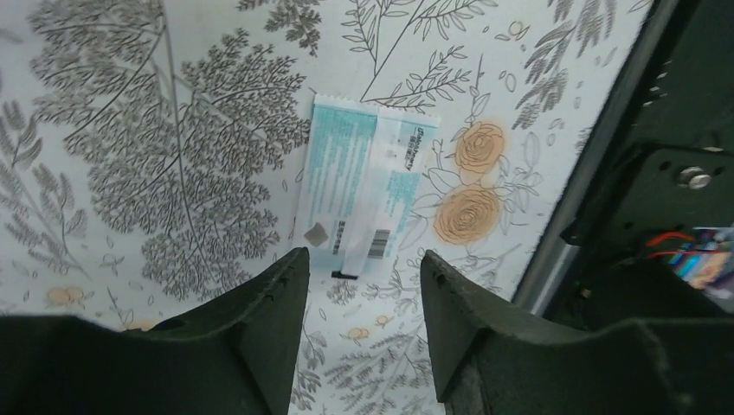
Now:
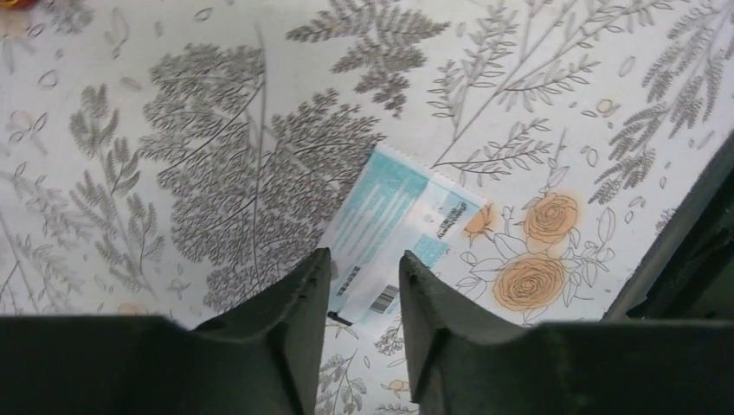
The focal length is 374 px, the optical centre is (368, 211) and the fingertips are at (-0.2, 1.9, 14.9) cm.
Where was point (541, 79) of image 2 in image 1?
[452, 3]
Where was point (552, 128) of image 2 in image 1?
[469, 55]
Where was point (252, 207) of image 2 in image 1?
[177, 166]
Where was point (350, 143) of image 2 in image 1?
[269, 88]
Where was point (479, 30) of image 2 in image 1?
out of view
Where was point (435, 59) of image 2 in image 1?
out of view
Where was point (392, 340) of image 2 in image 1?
[344, 288]
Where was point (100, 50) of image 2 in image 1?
out of view
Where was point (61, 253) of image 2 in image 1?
out of view
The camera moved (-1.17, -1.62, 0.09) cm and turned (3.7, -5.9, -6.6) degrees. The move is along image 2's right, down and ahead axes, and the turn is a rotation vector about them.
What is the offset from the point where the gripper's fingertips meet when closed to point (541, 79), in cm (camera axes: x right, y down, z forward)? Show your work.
Same point in image 1: (452, 3)
Lens distortion: small
With the camera's turn undone = (452, 3) rotated by (-3.7, 5.9, 6.6) degrees = (512, 41)
Parallax in y = 41 - 79 = -38 px
Pixels from centre = 41 - 211 = -170 px
Depth = (focal length × move down - pixels from centre × move ahead) / parallax = (374 × (-1.62) - (-170) × 0.09) / (-38) = (-605.88 - (-15.3)) / (-38) = -590.58 / (-38) = 15.5 cm
Right of the camera = (x - centre x) × depth / focal length = (541 - 368) × 15.5 / 374 = 7.2 cm
Down from the camera = (y - centre y) × depth / focal length = (79 - 211) × 15.5 / 374 = -5.5 cm
From the fingertips = (right, down, depth) - fingertips = (7.2, -5.5, 15.5) - (-0.2, 1.9, 14.9) = (7.4, -7.4, 0.6) cm
Would the fingertips close on that exact spot? no
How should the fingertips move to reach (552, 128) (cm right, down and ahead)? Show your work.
Same point in image 1: (469, 55)
Lens distortion: small
With the camera's turn undone = (469, 55) rotated by (-3.7, 5.9, 6.6) degrees = (525, 92)
Parallax in y = 92 - 128 = -36 px
Pixels from centre = 92 - 211 = -119 px
Depth = (focal length × move down - pixels from centre × move ahead) / parallax = (374 × (-1.62) - (-119) × 0.09) / (-36) = (-605.88 - (-10.71)) / (-36) = -595.17 / (-36) = 16.5 cm
Right of the camera = (x - centre x) × depth / focal length = (552 - 368) × 16.5 / 374 = 8.1 cm
Down from the camera = (y - centre y) × depth / focal length = (128 - 211) × 16.5 / 374 = -3.7 cm
From the fingertips = (right, down, depth) - fingertips = (8.1, -3.7, 16.5) - (-0.2, 1.9, 14.9) = (8.3, -5.6, 1.6) cm
Would the fingertips close on that exact spot? no
